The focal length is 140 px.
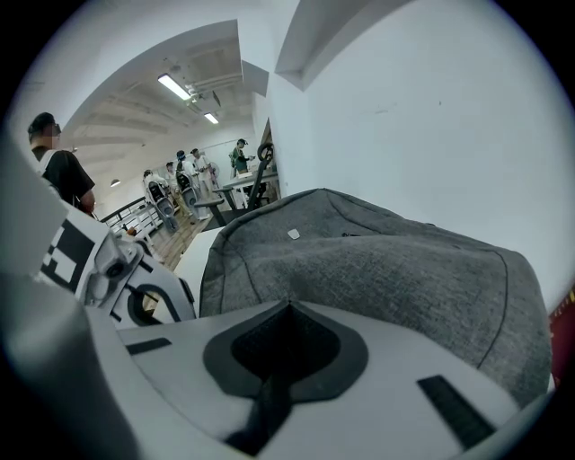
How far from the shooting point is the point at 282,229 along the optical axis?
256 mm

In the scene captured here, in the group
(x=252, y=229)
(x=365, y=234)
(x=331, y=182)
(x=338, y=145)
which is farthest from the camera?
(x=331, y=182)

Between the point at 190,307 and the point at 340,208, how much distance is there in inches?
11.29

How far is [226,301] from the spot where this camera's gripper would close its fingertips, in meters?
0.075

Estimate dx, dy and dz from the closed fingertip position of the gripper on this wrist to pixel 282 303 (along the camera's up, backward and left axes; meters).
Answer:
(-0.002, 0.010, -0.002)

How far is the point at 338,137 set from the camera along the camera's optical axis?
0.482 meters

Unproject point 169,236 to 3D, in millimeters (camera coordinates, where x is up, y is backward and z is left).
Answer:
(-109, -2258, 2462)

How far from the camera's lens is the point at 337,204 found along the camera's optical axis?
0.270 meters

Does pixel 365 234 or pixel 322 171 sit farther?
pixel 322 171

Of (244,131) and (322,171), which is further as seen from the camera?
(244,131)

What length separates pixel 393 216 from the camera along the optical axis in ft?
0.655

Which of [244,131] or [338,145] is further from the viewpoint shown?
[244,131]

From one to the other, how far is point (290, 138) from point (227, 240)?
0.775 m

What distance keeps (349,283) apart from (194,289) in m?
0.247

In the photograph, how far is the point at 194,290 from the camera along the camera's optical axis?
20.0 cm

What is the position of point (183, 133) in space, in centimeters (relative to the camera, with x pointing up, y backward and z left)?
(316.9, -313.1, 338.9)

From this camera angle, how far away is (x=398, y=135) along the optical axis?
243mm

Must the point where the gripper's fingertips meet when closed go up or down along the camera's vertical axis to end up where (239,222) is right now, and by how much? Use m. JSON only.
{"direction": "up", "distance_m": 0.071}

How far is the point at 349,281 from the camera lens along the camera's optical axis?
0.109 m

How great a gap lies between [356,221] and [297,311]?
0.653 ft

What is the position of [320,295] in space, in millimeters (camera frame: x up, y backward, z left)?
(-57, -112, -28)

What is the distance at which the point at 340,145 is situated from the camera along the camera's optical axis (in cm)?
49.3

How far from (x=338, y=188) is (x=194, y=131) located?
16.672 feet

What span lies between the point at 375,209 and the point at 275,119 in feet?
2.786

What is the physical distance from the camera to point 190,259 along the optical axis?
0.928ft

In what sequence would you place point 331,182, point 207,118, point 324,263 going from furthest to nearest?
1. point 207,118
2. point 331,182
3. point 324,263

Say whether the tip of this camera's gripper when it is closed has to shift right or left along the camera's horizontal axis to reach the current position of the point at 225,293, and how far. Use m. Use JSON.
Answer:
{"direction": "left", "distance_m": 0.070}
